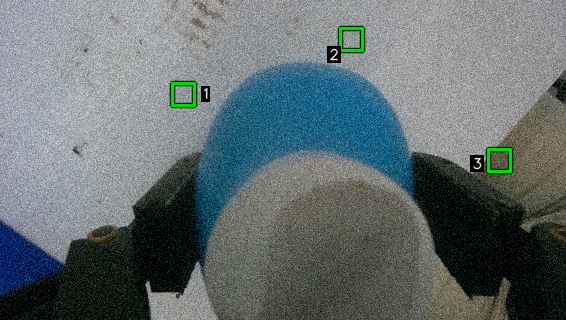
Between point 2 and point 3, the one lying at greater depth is point 3.
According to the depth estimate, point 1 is twenty-two centimetres from the camera.
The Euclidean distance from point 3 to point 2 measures twenty-seven centimetres.
